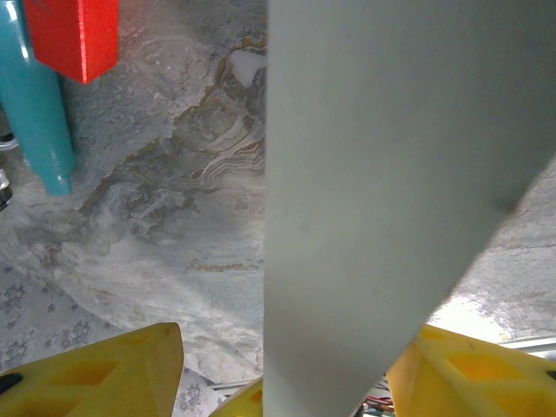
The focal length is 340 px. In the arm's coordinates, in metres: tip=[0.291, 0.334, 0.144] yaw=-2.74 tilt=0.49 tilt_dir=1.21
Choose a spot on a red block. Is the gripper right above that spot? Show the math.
Red block: pixel (72, 32)
Going straight down, the gripper lands at: (362, 114)
Error right in the image ~ -0.136 m
Error up in the image ~ 0.039 m
Image right, in the arm's axes = (cos(yaw), sin(yaw)) = (cos(-2.74), sin(-2.74)) = (-0.920, -0.391)
Image up, in the arm's axes = (-sin(yaw), cos(yaw)) = (0.391, -0.920)
Move = error right * image right + error up * image up = -0.136 * (-0.920, -0.391) + 0.039 * (0.391, -0.920) = (0.140, 0.017) m
Goal = tip + move = (0.291, 0.334) + (0.140, 0.017) = (0.431, 0.351) m
Distance to move = sqrt(0.140**2 + 0.017**2) = 0.141 m
Lined up (within 0.02 m)? 0.141 >= 0.02, so no
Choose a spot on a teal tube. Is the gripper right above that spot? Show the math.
Teal tube: pixel (29, 87)
Going straight down, the gripper lands at: (362, 114)
Error right in the image ~ -0.186 m
Error up in the image ~ 0.005 m
Image right, in the arm's axes = (cos(yaw), sin(yaw)) = (cos(-2.74), sin(-2.74)) = (-0.920, -0.391)
Image up, in the arm's axes = (-sin(yaw), cos(yaw)) = (0.391, -0.920)
Move = error right * image right + error up * image up = -0.186 * (-0.920, -0.391) + 0.005 * (0.391, -0.920) = (0.173, 0.068) m
Goal = tip + move = (0.291, 0.334) + (0.173, 0.068) = (0.464, 0.402) m
Distance to move = sqrt(0.173**2 + 0.068**2) = 0.186 m
Lined up (within 0.02 m)? 0.186 >= 0.02, so no
